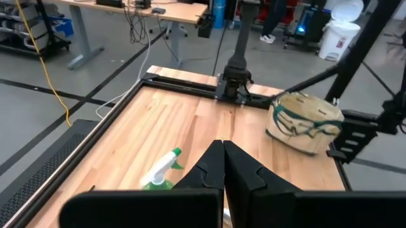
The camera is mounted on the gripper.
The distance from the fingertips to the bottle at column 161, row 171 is 305 mm.
